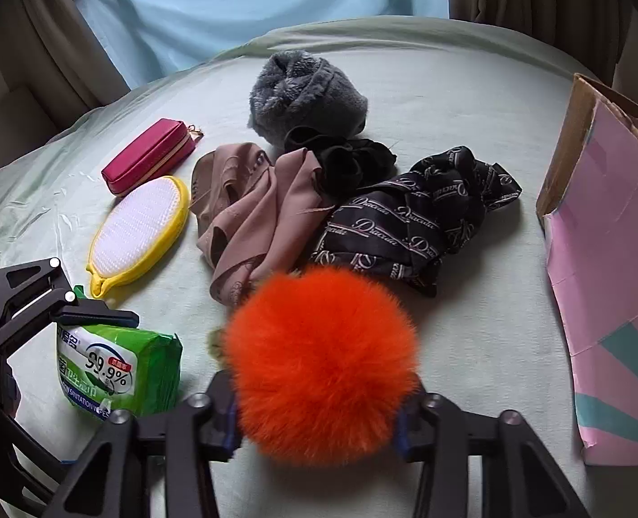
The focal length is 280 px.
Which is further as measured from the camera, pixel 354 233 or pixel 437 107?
pixel 437 107

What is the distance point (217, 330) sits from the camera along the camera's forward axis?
5.42 inches

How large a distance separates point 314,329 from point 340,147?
103mm

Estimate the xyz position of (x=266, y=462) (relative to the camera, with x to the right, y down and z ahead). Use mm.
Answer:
(-23, 89, 96)

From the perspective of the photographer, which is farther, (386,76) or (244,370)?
(386,76)

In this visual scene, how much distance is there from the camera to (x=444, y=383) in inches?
4.07

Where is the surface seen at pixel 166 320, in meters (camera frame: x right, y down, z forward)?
(-0.092, 0.036, 0.146)

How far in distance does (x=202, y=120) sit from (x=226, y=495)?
1.227 ft

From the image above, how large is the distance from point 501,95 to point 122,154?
0.433 meters

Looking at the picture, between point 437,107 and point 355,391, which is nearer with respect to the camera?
point 355,391

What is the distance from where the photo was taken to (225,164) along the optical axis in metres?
0.140

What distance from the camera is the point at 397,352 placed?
0.080m

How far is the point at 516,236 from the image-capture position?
0.447 feet

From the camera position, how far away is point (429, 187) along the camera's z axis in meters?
0.124

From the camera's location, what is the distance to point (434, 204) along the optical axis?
4.69 inches

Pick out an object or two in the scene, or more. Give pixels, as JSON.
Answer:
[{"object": "box", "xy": [611, 263]}]

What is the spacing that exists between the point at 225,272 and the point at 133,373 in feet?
0.213

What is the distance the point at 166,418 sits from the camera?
0.225ft
